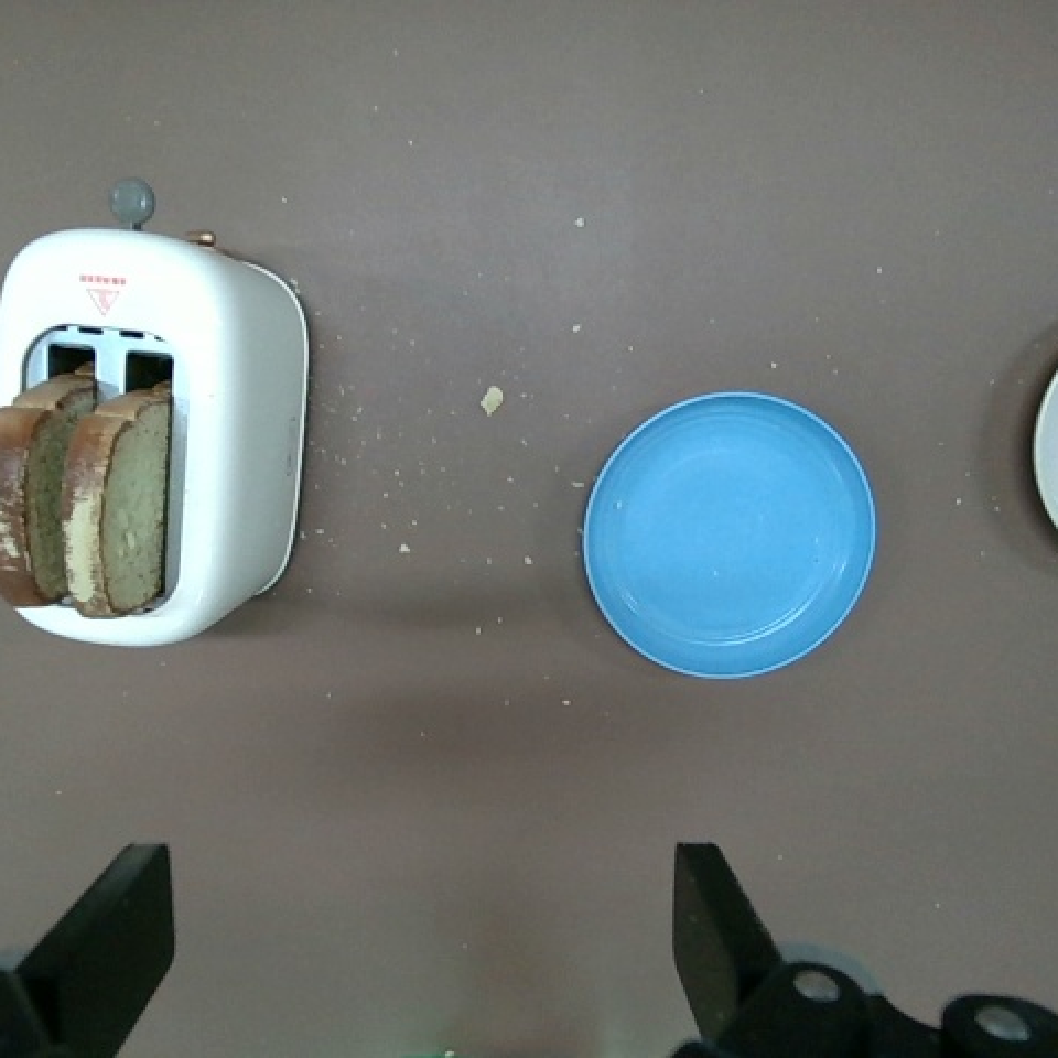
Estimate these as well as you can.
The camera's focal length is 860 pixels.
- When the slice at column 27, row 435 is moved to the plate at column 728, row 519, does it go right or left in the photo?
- Right.
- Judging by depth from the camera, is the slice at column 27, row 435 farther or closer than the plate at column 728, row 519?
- Closer.
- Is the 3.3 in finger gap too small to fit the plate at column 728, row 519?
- Yes.
